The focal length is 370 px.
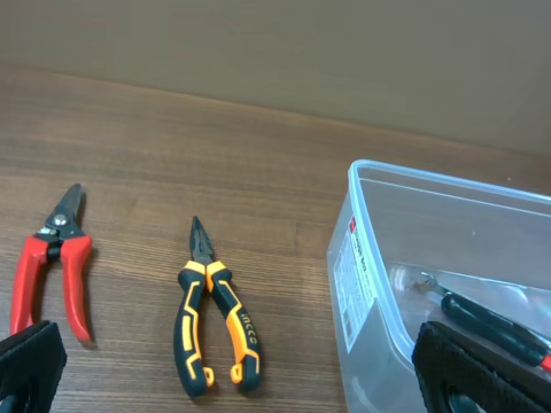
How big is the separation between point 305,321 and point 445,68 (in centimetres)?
48.5

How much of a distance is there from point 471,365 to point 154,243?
0.285 meters

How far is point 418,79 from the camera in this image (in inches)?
23.75

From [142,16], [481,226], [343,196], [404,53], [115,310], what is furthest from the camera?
[404,53]

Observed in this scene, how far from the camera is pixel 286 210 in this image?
40.5 cm

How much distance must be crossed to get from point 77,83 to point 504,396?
23.92 inches

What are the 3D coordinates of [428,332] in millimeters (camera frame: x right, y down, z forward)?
(37, 30, 93)

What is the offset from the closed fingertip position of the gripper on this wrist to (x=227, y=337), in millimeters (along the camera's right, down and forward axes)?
(-26, 62, 175)

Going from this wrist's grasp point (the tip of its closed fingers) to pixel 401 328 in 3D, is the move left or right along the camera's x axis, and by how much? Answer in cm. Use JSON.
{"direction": "right", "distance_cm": 7.1}

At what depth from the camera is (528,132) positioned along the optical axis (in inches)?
26.60

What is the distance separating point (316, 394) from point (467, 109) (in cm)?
56.1

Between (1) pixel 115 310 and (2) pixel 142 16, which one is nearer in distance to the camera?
(1) pixel 115 310

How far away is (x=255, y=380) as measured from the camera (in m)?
0.234

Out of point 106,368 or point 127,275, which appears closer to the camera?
point 106,368

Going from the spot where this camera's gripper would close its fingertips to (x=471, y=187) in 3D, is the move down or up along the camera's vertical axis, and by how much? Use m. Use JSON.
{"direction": "up", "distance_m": 0.050}

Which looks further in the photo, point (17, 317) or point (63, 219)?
point (63, 219)

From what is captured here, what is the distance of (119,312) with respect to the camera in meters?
0.261

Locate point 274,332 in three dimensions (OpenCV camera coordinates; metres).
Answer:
(-0.001, 0.095, 0.283)

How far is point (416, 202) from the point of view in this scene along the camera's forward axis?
0.329 metres

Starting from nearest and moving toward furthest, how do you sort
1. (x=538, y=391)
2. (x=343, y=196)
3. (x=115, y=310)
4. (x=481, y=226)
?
1. (x=538, y=391)
2. (x=115, y=310)
3. (x=481, y=226)
4. (x=343, y=196)

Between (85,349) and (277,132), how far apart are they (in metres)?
0.391

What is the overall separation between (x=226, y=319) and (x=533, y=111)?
2.116 feet

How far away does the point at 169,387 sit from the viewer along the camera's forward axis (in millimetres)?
231

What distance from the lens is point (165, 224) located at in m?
0.344

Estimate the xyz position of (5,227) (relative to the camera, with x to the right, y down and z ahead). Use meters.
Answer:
(-0.228, 0.018, 0.293)

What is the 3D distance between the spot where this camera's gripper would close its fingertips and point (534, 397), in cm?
6.0

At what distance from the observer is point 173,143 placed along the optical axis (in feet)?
1.495
